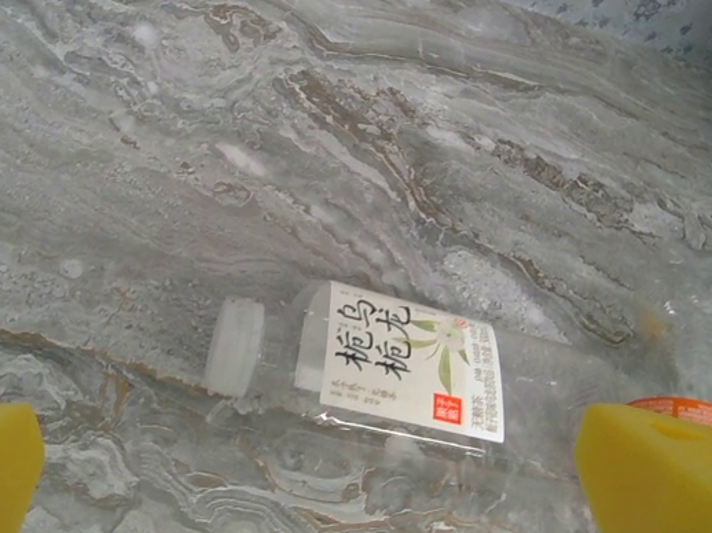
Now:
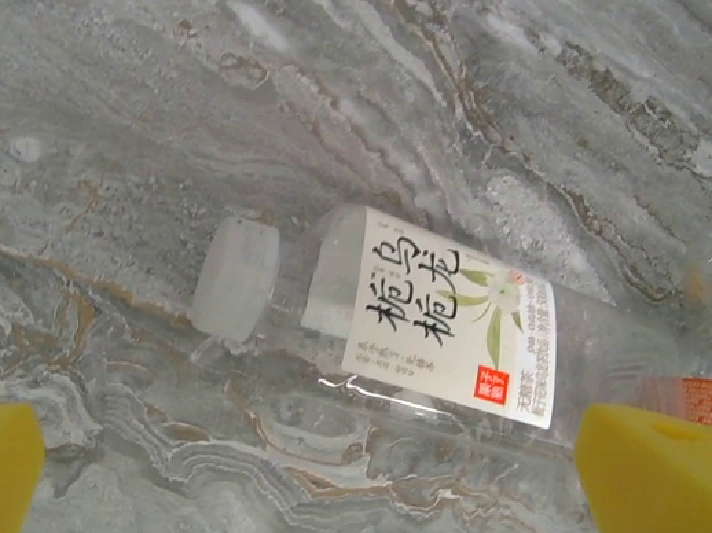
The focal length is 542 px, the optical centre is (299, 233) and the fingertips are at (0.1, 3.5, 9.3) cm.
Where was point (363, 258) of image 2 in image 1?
[330, 318]
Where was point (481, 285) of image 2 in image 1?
[430, 331]
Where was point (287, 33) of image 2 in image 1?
[264, 162]
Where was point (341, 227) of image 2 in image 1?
[313, 298]
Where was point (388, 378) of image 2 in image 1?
[358, 407]
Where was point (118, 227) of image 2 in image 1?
[143, 320]
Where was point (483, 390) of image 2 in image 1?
[440, 413]
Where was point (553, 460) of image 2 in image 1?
[539, 490]
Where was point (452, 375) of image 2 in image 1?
[412, 402]
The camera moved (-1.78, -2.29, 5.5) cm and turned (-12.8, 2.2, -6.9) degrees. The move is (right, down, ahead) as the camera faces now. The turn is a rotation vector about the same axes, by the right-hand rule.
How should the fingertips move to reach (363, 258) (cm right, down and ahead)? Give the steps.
In image 1: (330, 318)
Lens distortion: small
Corrected for the turn = (330, 318) rotated by (12.8, -2.2, 6.9) degrees = (306, 198)
Parallax in y = 198 - 258 = -60 px
Pixels from centre = 198 - 233 = -35 px
Depth = (focal length * move down - pixels from centre * move ahead) / parallax = (542 * (-2.29) - (-35) * 5.5) / (-60) = (-1241.18 - (-192.5)) / (-60) = -1048.68 / (-60) = 17.5 cm
Right of the camera = (x - centre x) * depth / focal length = (363 - 299) * 17.5 / 542 = 2.1 cm
Down from the camera = (y - centre y) * depth / focal length = (258 - 233) * 17.5 / 542 = 0.8 cm
Offset = (right, down, depth) - fingertips = (2.1, 0.8, 17.5) - (0.1, 3.5, 9.3) = (2.0, -2.7, 8.2) cm
Would the fingertips close on that exact spot? no
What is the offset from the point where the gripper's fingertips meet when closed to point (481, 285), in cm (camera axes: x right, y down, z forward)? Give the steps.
In image 1: (430, 331)
Lens distortion: small
Corrected for the turn = (430, 331) rotated by (12.8, -2.2, 6.9) degrees = (401, 222)
Parallax in x = 401 - 481 = -80 px
Pixels from centre = 401 - 299 = 102 px
Depth = (focal length * move right - pixels from centre * move ahead) / parallax = (542 * (-1.78) - 102 * 5.5) / (-80) = (-964.76 - 561) / (-80) = -1525.76 / (-80) = 19.1 cm
Right of the camera = (x - centre x) * depth / focal length = (481 - 299) * 19.1 / 542 = 6.4 cm
Down from the camera = (y - centre y) * depth / focal length = (285 - 233) * 19.1 / 542 = 1.8 cm
Offset = (right, down, depth) - fingertips = (6.4, 1.8, 19.1) - (0.1, 3.5, 9.3) = (6.3, -1.7, 9.8) cm
Would the fingertips close on that exact spot? no
